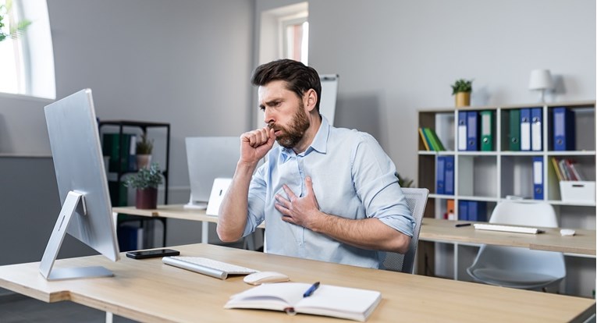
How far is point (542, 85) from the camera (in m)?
4.078
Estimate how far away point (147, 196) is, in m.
3.562
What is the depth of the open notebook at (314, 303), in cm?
108.4
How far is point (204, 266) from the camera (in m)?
1.480
